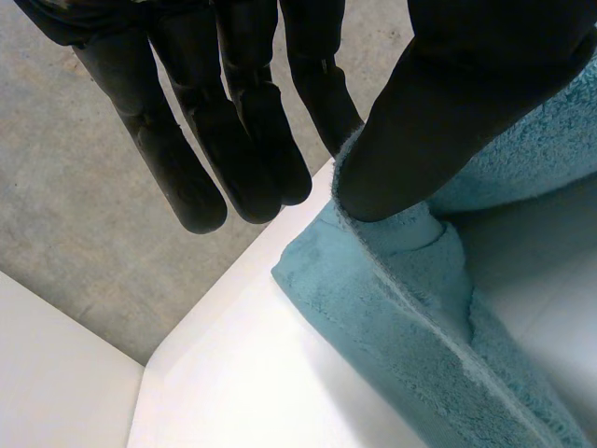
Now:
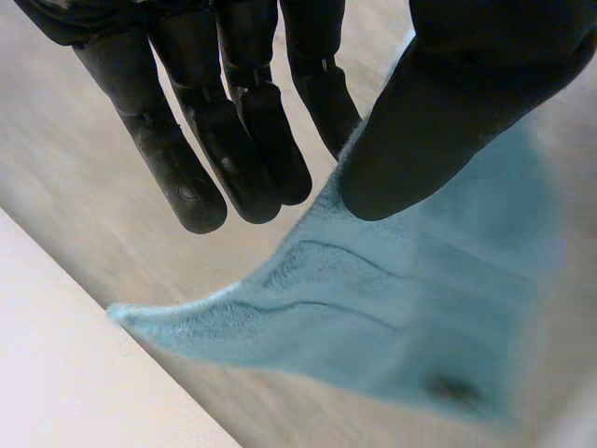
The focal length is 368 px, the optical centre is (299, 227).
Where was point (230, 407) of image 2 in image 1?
[52, 279]
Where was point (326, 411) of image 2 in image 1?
[151, 282]
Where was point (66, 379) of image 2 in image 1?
out of view
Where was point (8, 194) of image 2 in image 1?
out of view
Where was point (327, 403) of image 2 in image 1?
[153, 275]
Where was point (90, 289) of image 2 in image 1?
out of view
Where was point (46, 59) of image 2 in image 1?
out of view
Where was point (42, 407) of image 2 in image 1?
out of view
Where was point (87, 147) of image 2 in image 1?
out of view
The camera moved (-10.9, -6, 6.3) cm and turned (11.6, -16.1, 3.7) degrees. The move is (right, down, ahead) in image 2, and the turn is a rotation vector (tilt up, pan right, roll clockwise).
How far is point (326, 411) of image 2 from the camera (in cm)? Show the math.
Match in image 1: (151, 282)
Lens distortion: small
Corrected for the turn = (151, 282) rotated by (-11.6, 16.1, -3.7) degrees = (263, 362)
Shift in x = 263 - 326 = -63 px
Pixels from centre = 263 - 299 = -36 px
Depth = (focal length * move right - pixels from centre * move ahead) / shift = (368 * (-10.9) - (-36) * 6.3) / (-63) = (-4011.2 - (-226.8)) / (-63) = -3784.4 / (-63) = 60.1 cm
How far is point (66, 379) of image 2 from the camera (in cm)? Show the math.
Match in image 1: out of view, so can't triangulate
Estimated depth ≈ 55.7 cm
